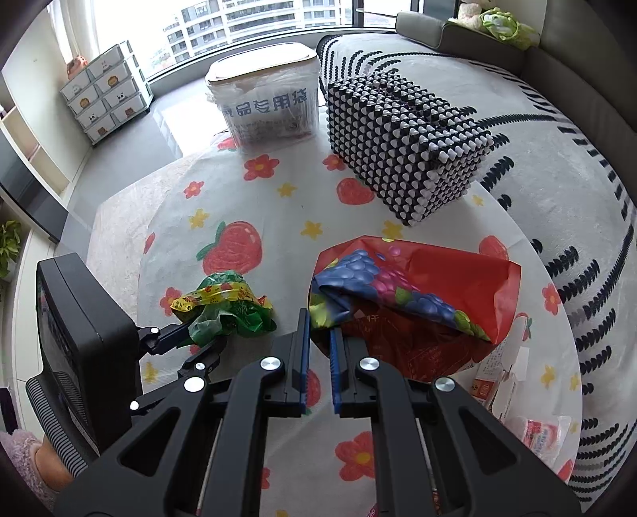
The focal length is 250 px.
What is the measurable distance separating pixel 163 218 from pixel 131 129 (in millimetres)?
1933

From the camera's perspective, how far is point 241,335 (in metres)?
0.193

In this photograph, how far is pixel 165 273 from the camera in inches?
10.43

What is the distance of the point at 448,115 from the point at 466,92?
33.8cm

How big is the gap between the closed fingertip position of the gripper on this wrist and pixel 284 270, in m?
0.134

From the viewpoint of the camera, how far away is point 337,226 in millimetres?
278

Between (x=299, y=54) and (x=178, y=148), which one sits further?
(x=178, y=148)

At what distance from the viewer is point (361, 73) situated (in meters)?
0.569

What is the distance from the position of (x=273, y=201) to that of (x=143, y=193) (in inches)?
39.78

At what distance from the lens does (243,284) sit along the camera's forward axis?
207 millimetres

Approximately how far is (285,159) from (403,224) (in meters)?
0.192

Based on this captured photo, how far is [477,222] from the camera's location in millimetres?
270

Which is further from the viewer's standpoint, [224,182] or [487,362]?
[224,182]

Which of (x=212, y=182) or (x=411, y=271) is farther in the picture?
(x=212, y=182)

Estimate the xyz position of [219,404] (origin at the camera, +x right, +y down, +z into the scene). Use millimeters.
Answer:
(-31, 47, 63)

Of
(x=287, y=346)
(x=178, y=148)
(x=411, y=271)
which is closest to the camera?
(x=287, y=346)

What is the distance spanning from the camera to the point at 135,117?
145.6 centimetres

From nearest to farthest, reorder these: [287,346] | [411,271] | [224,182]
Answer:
[287,346]
[411,271]
[224,182]

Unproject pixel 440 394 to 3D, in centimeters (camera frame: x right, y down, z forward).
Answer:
(3.8, 4.3, 6.1)

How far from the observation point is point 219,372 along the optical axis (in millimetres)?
210

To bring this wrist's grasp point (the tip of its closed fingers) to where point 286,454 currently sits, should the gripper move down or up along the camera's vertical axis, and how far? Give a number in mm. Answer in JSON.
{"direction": "down", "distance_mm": 148}

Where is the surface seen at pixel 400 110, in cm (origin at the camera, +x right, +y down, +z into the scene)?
(8.7, -15.3, 21.5)

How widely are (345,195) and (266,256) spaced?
0.404 ft

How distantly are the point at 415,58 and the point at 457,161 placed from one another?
58.1 centimetres

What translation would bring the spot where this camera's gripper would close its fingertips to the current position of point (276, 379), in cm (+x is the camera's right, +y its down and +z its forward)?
(-1.5, 0.5, -5.5)

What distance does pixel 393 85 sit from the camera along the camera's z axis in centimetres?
24.8

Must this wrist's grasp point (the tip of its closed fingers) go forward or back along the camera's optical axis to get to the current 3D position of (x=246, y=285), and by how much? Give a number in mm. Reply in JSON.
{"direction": "forward", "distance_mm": 83}
